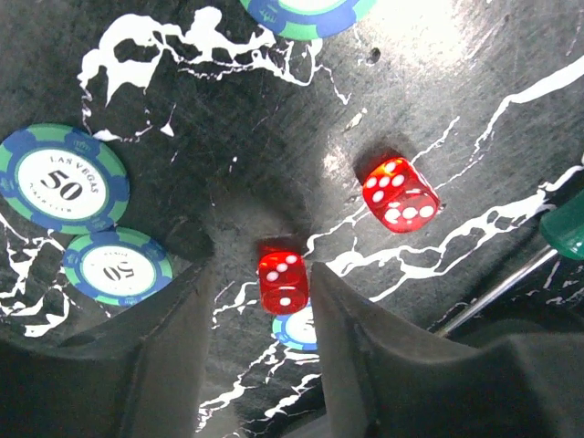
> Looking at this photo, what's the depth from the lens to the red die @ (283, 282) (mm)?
144 millimetres.
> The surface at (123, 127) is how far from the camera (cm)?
11.3 centimetres.
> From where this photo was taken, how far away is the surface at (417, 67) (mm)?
113 millimetres.
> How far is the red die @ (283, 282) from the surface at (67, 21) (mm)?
102 millimetres.
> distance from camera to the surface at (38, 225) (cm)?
13.1 centimetres.
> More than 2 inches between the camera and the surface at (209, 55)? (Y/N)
Y.
